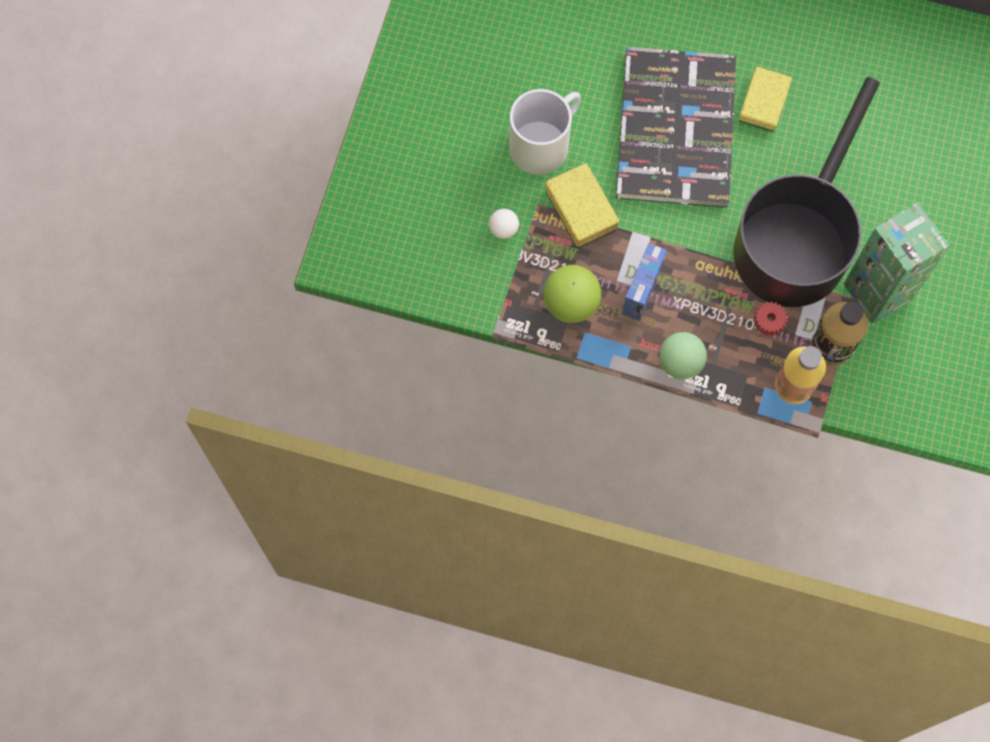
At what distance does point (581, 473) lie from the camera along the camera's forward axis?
3073mm

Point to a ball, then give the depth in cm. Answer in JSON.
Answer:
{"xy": [683, 356], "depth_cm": 234.2}

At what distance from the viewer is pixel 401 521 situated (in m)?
2.278

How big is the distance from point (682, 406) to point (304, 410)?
0.699m

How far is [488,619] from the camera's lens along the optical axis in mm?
2826

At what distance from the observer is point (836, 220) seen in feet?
8.041

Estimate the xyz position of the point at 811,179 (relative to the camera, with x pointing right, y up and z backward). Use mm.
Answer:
(452, 274, -2399)

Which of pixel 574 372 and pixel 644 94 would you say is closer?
pixel 644 94

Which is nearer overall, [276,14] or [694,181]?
[694,181]

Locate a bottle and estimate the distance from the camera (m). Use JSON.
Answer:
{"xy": [840, 332], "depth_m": 2.305}

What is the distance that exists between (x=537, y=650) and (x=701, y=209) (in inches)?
35.90

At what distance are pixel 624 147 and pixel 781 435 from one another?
0.828 meters

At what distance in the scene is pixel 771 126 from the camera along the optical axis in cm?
250.4

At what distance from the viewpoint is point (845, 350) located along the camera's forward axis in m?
2.341

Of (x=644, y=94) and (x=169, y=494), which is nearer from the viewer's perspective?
(x=644, y=94)

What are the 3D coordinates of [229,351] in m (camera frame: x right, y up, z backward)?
(-0.496, 0.037, -3.143)

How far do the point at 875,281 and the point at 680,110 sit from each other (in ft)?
1.328

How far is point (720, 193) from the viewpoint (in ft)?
8.099

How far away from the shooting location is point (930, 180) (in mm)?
2499
